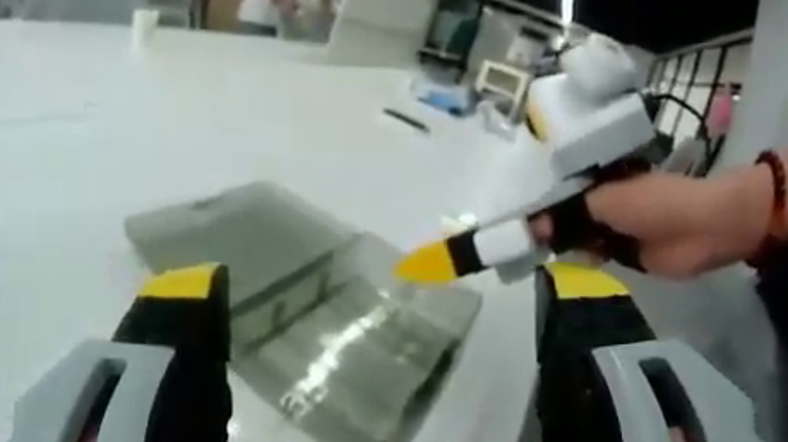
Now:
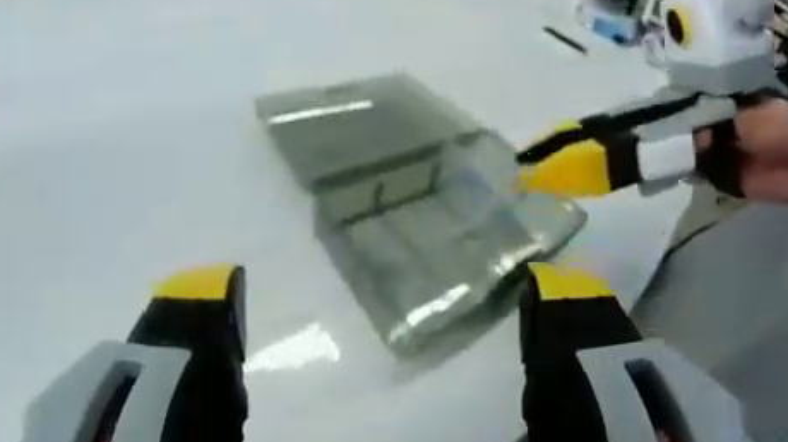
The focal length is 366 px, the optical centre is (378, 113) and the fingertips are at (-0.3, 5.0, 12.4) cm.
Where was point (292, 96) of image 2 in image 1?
[161, 215]
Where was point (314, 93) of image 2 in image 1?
[183, 211]
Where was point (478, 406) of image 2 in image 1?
out of view
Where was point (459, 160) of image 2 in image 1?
[344, 266]
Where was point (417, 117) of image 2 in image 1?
[298, 230]
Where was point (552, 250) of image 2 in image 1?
[463, 335]
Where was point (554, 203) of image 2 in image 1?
[445, 292]
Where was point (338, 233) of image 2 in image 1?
[247, 358]
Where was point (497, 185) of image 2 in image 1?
[386, 285]
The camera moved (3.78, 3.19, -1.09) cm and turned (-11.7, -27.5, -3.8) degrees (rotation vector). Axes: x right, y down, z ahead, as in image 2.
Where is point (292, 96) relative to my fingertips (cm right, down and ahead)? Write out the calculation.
In image 1: (161, 215)
Lens distortion: too large to triangulate
Depth ≈ 32.0 cm
Right of the camera ≈ -7.7 cm
Down from the camera ≈ -1.5 cm
From the fingertips = (right, down, depth) - fingertips = (-7.7, -1.5, 32.0) - (-0.3, 5.0, 12.4) = (-7.4, -6.5, 19.6) cm
Between the fingers? no
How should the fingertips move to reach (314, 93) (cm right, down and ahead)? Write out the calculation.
In image 1: (183, 211)
Lens distortion: too large to triangulate
Depth ≈ 33.1 cm
Right of the camera = (x - centre x) * depth / focal length = (314 - 378) * 33.1 / 366 = -5.8 cm
Down from the camera = (y - centre y) * depth / focal length = (93 - 113) * 33.1 / 366 = -1.8 cm
From the fingertips = (right, down, depth) - fingertips = (-5.8, -1.8, 33.1) - (-0.3, 5.0, 12.4) = (-5.5, -6.8, 20.7) cm
Between the fingers? no
